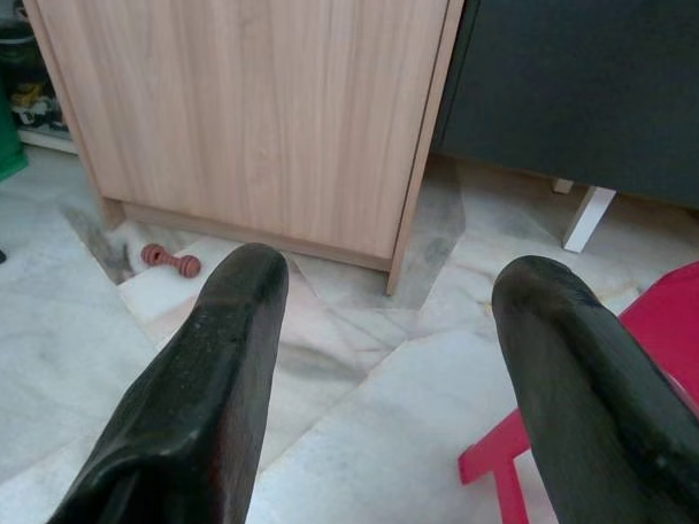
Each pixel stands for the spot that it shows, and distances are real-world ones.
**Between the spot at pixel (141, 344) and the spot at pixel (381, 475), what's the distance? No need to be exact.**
41 centimeters

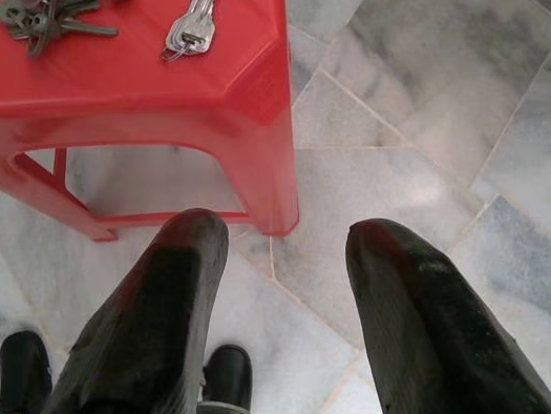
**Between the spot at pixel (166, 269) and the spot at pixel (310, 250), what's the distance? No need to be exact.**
60 centimeters

